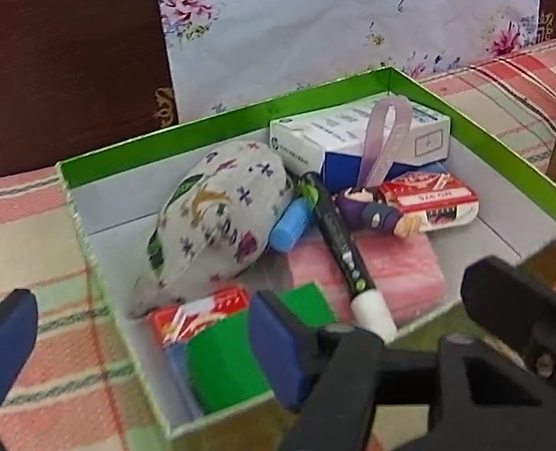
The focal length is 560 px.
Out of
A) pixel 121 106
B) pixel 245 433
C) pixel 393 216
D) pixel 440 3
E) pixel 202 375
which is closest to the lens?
pixel 245 433

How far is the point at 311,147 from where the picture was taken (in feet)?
1.200

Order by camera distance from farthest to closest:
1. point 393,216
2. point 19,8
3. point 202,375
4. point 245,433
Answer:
point 19,8 → point 393,216 → point 202,375 → point 245,433

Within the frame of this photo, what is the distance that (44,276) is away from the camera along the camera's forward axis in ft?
1.175

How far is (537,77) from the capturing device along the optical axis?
0.562 m

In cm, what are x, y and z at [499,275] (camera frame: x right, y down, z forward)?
(5.7, 1.3, 13.4)

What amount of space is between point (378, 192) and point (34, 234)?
24.9cm

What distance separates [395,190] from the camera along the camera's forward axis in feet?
1.214

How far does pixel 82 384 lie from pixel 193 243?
0.340 ft

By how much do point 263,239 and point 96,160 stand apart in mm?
123

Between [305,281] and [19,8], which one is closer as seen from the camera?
[305,281]

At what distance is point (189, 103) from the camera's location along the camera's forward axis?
48.4 centimetres

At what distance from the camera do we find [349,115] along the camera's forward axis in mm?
401

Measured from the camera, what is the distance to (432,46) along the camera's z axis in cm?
56.7

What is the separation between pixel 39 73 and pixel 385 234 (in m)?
0.294

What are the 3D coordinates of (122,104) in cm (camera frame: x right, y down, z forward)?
(-13.1, -10.3, 45.7)

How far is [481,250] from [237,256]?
0.185 m

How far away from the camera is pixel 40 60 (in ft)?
1.326

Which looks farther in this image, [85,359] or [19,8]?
[19,8]

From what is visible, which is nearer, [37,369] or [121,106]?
[37,369]

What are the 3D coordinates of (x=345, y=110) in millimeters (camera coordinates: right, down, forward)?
(52, -84, 412)

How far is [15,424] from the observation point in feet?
0.898

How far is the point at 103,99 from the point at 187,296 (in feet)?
0.716
